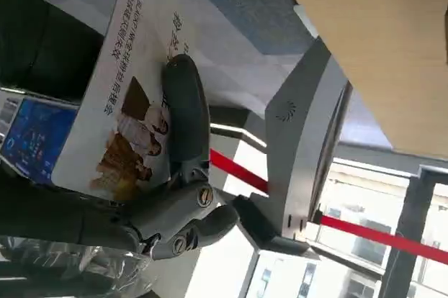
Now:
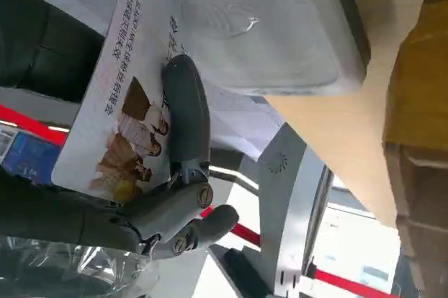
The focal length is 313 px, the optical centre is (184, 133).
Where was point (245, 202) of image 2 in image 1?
[251, 159]
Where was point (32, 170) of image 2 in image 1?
[39, 135]
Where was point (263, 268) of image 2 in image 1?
[271, 213]
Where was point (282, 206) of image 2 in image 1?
[289, 155]
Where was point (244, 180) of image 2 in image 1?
[250, 137]
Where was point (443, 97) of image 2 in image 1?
out of view
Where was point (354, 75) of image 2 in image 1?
out of view
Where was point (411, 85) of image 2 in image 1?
out of view
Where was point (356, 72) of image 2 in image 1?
out of view
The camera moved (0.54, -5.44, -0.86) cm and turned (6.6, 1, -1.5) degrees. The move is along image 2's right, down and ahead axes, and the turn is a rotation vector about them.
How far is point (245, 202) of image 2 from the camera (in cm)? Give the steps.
Same point in image 1: (251, 159)
Lens distortion: small
Without the rotation = (251, 159) rotated by (-6.6, -1, 1.5) degrees = (245, 197)
Shift in y = 197 - 202 = -5 px, too small to triangulate
Depth by eye ~ 317.2 cm
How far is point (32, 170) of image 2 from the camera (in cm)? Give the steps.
Same point in image 1: (39, 135)
Lens distortion: small
Without the rotation = (39, 135) rotated by (-6.6, -1, 1.5) degrees = (31, 167)
Shift in y = 167 - 170 = -3 px, too small to triangulate
Depth by eye ~ 610.6 cm
